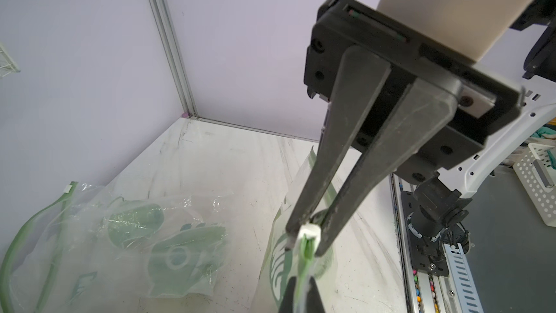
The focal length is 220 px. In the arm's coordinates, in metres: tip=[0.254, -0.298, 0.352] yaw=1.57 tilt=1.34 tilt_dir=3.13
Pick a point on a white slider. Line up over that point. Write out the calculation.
White slider: pixel (309, 234)
Spot straight below the gripper: (303, 289)
Error right in the image: about 0.002 m
Error up in the image: about 0.013 m
Image right, in the arm's axes = (cos(yaw), sin(yaw)) = (cos(1.57), sin(1.57)) = (0.001, 1.000)
Image up, in the arm's axes = (-sin(yaw), cos(yaw)) = (-1.000, 0.001)
Move = error right * image right + error up * image up = 0.002 * (0.001, 1.000) + 0.013 * (-1.000, 0.001) = (-0.013, 0.002) m
New position = tip + move = (0.254, -0.298) + (-0.013, 0.002) = (0.241, -0.296) m
Distance to move = sqrt((-0.013)^2 + 0.002^2) = 0.013 m
Lined up before moving (within 0.02 m)? 0.013 < 0.02, so yes
